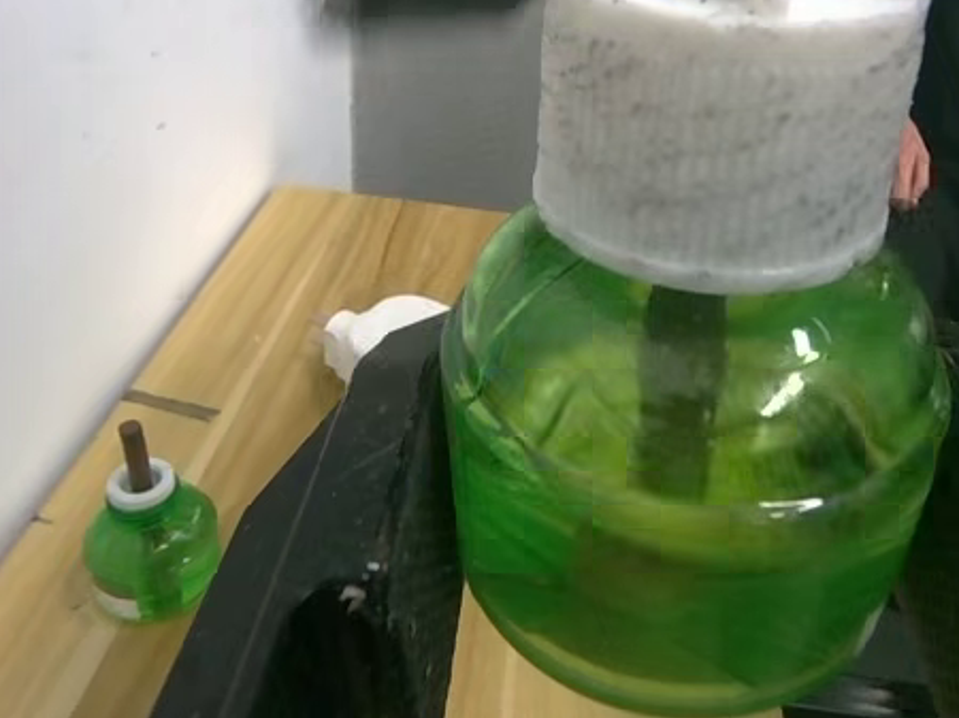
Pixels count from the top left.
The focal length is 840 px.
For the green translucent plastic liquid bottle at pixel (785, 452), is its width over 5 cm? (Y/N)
N
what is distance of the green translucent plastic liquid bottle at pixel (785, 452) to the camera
I'd estimate 6.3 cm.
